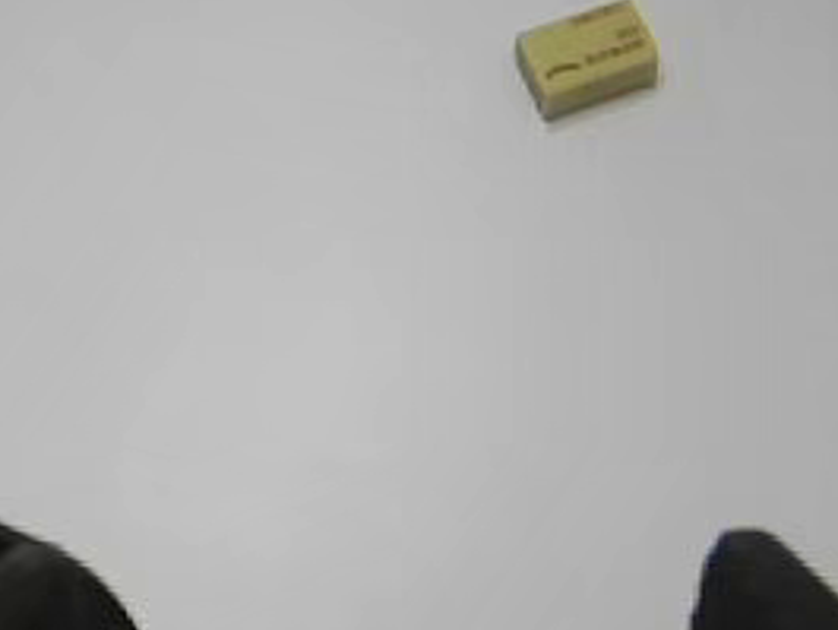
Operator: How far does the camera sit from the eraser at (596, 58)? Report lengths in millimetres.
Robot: Approximately 387 millimetres.
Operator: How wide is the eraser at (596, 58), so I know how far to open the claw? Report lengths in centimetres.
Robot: Approximately 2.3 centimetres.
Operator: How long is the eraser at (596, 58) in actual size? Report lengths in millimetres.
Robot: Approximately 33 millimetres.
